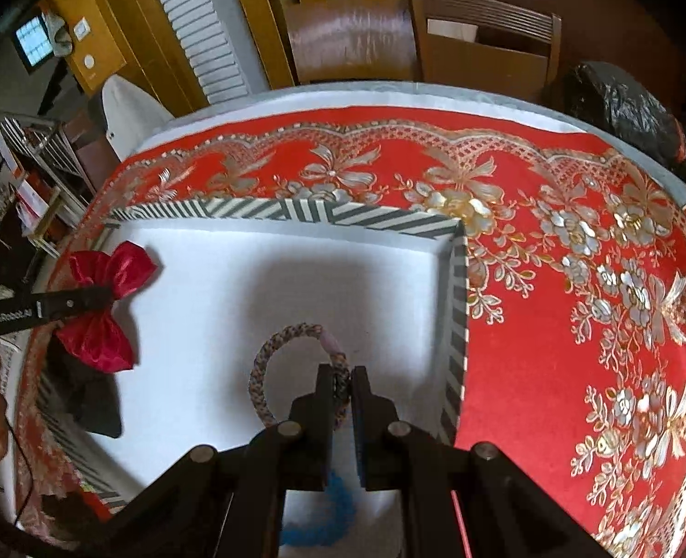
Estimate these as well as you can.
Looking through the camera, the red floral cloth at <557, 262> is about 0.16m away.
Comparing the spot at <464, 174> with the spot at <195, 93>, the nearer to the camera is the spot at <464, 174>.
In camera coordinates, the spot at <503, 107> has a depth of 0.27m.
Measured in 3D, the distance from the spot at <464, 174> to the red floral cloth at <557, 262> is 0.11m.
The spot at <285, 89> lies at roughly 0.36m from the camera.
The range from the camera to the spot at <368, 138> is 0.26m.
The real-world distance between the spot at <348, 109> and the spot at <285, 89> is approximately 0.15m.
